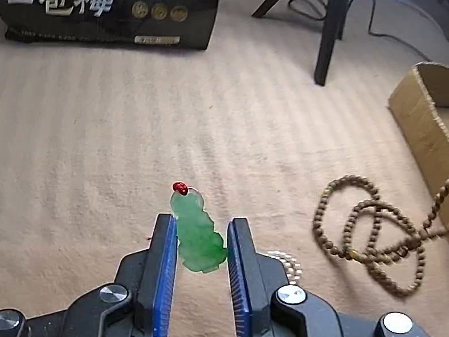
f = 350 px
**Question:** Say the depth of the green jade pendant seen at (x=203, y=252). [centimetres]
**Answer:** The camera is 11.4 centimetres from the green jade pendant seen at (x=203, y=252).

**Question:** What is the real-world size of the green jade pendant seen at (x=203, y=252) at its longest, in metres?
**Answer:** That's around 0.033 metres.

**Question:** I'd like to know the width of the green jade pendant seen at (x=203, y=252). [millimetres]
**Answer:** Roughly 13 millimetres.

